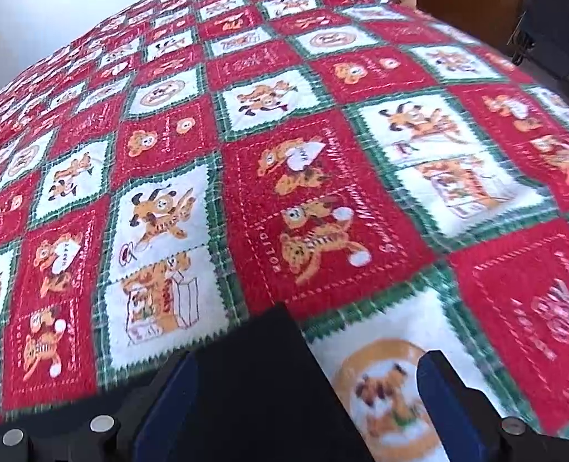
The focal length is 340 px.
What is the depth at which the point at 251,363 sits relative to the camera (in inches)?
5.64

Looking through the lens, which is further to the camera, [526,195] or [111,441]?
[526,195]

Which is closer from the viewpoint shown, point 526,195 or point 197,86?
point 526,195

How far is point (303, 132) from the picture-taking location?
0.237 metres

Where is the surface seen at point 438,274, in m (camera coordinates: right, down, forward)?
(0.073, 0.020, 0.149)

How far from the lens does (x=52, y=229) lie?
0.232 meters

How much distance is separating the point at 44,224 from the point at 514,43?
1928 mm

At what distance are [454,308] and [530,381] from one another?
0.050m

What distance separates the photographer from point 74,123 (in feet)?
1.102

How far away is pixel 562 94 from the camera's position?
42.68 inches

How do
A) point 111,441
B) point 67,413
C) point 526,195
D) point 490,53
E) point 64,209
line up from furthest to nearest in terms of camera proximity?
point 490,53
point 64,209
point 526,195
point 67,413
point 111,441

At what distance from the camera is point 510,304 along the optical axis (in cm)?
12.9

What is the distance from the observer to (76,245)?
21.7 centimetres

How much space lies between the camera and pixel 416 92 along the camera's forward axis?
247 millimetres

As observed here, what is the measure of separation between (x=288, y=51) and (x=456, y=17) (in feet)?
7.352

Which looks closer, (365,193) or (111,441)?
(111,441)

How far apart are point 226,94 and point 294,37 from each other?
13.4 centimetres

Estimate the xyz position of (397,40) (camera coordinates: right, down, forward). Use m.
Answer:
(0.119, -0.212, 0.319)

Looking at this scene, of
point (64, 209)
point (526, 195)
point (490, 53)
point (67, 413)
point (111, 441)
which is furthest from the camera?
point (490, 53)

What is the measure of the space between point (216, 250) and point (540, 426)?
18.3 cm

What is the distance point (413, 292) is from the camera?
14.7cm

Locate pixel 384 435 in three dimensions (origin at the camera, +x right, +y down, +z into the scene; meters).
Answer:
(0.038, 0.079, 0.111)

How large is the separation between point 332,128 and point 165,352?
0.180 m
